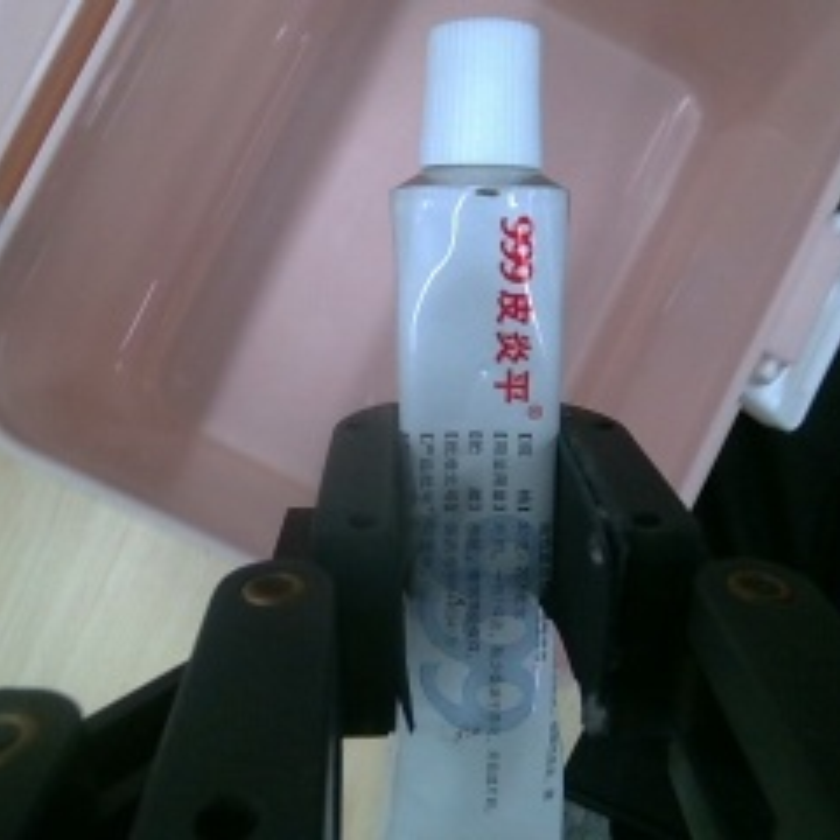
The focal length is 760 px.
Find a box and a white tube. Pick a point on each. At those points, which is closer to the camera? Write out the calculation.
Box: pixel (159, 246), depth ~ 26.9 cm
White tube: pixel (477, 211), depth ~ 9.1 cm
Comparison: 9.1 < 26.9
Answer: white tube
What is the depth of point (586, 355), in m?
0.294
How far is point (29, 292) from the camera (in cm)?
17.9
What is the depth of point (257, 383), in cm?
28.9
